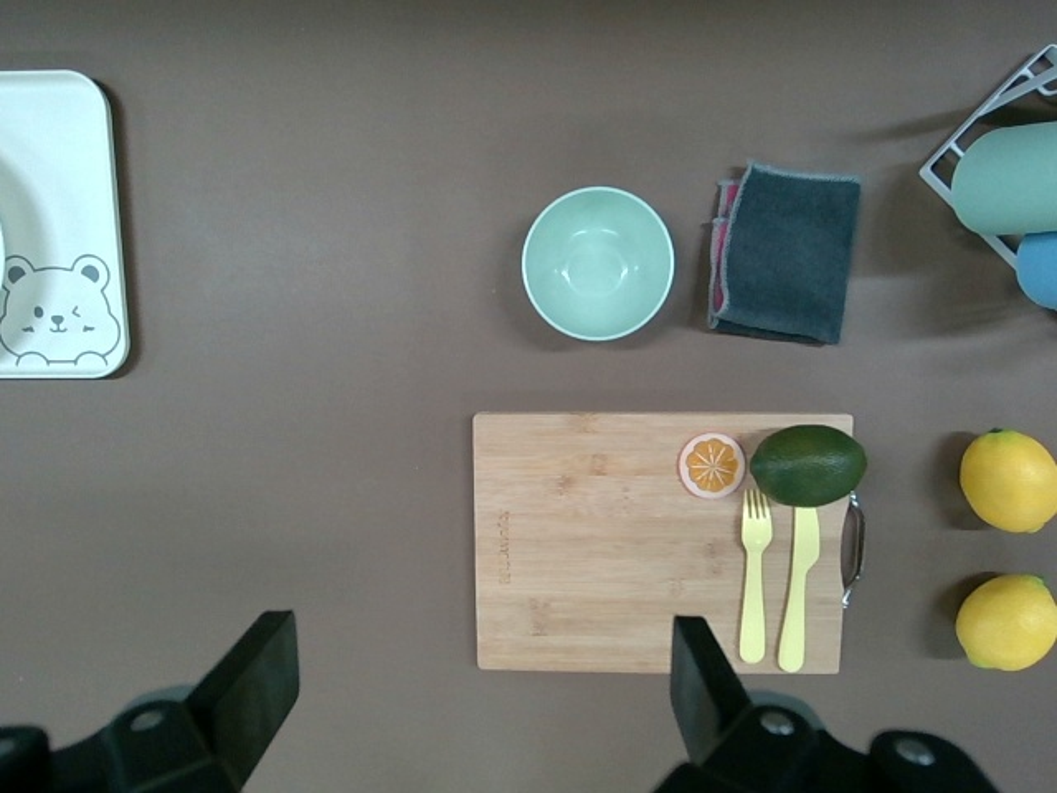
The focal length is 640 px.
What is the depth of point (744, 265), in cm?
52.6
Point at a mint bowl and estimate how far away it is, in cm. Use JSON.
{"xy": [597, 255], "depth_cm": 53.9}
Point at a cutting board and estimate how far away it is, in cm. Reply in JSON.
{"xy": [597, 546], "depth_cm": 56.9}
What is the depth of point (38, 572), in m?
0.614
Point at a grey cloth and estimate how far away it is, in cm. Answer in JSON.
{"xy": [783, 230], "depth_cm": 52.9}
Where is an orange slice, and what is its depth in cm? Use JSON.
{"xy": [710, 458], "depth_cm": 55.1}
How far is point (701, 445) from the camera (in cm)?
55.1
